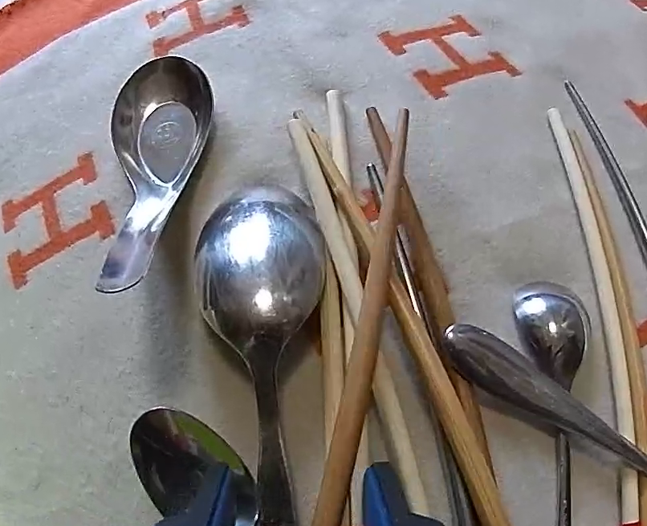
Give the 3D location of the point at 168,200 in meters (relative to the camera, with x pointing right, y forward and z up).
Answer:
(-0.050, 0.154, 0.021)

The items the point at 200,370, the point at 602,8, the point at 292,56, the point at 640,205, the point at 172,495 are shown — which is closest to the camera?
the point at 172,495

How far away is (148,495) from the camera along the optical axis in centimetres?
12.1

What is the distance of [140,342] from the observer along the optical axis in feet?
0.481

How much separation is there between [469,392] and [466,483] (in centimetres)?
2.6

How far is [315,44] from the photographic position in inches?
7.83

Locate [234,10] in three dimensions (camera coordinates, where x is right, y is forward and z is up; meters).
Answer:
(-0.039, 0.213, 0.123)

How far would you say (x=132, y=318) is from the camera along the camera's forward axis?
15.0cm

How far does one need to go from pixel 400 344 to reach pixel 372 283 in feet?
0.064

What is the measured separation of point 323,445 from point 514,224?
9.6cm

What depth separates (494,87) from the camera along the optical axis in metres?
0.186

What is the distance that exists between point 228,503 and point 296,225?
0.087m

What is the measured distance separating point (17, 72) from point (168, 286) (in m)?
0.168

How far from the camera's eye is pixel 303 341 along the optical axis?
0.142m

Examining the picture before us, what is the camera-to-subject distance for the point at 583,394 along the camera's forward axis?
0.134m

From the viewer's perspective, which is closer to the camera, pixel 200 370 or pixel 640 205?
pixel 200 370

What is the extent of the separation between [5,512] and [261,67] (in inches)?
7.67

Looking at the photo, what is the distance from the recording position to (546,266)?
6.00 inches

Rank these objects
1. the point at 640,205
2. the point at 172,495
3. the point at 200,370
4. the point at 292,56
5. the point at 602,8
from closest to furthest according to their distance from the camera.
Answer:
the point at 172,495 → the point at 200,370 → the point at 640,205 → the point at 292,56 → the point at 602,8

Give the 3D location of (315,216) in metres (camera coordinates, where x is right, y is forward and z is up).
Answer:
(-0.003, 0.159, 0.015)

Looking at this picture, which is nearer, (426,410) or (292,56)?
(426,410)

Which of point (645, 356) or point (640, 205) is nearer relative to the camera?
point (645, 356)

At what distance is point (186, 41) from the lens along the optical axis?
20.6 cm
